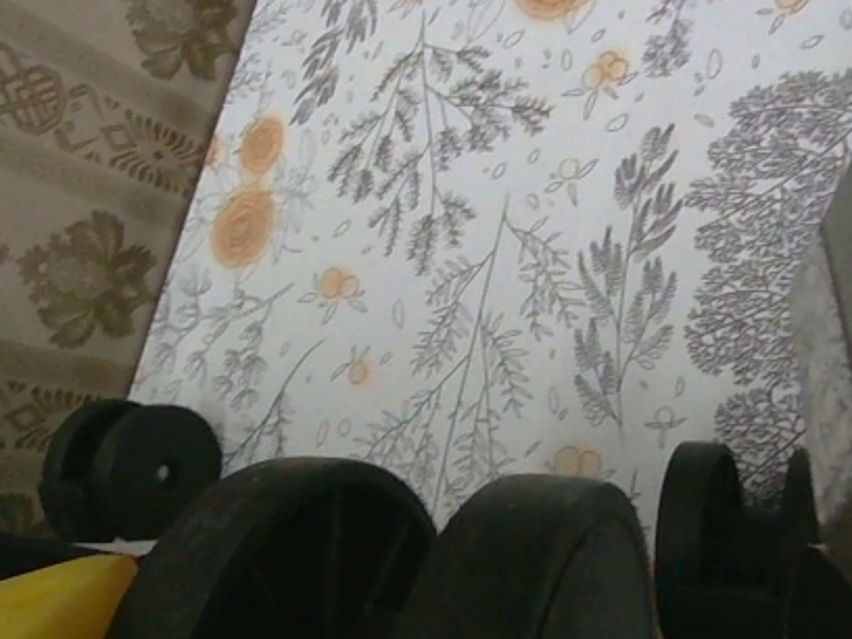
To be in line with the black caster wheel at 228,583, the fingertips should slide 2.3 centimeters left.
